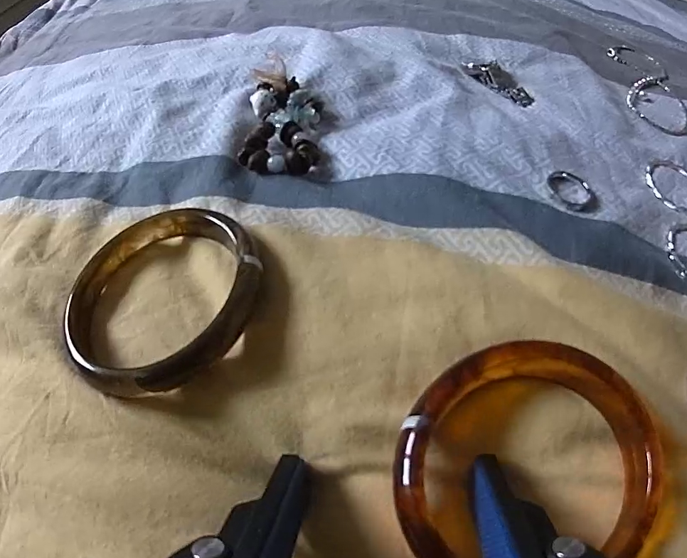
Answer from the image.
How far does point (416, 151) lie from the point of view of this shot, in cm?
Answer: Around 18.2 cm
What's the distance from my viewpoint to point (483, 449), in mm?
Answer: Around 104 mm
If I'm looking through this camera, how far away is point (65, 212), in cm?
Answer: Around 18.1 cm
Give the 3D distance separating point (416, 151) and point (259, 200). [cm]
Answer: Around 6.9 cm
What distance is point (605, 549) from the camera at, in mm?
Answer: Around 82 mm
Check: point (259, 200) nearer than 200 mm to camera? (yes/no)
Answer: Yes
